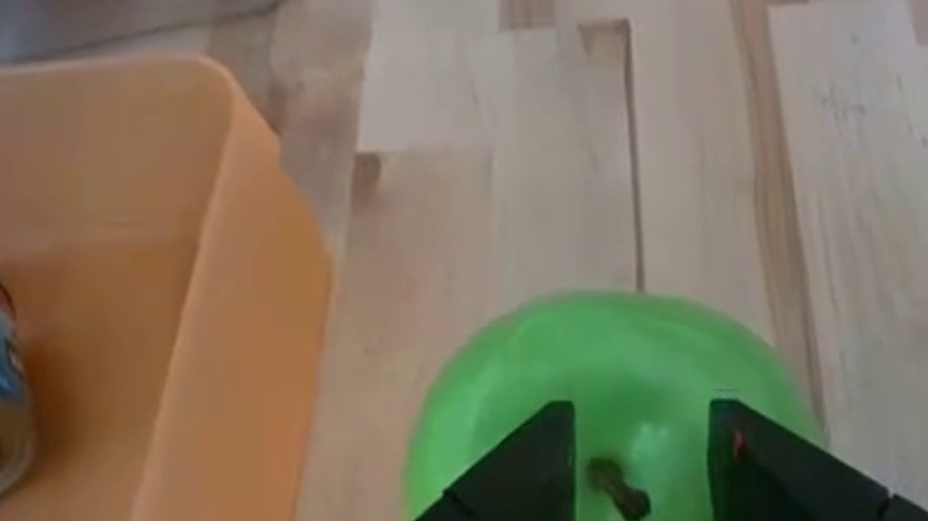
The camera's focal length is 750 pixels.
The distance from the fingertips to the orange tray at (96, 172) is 7.0 inches.
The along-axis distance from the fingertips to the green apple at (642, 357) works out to 0.6 inches.
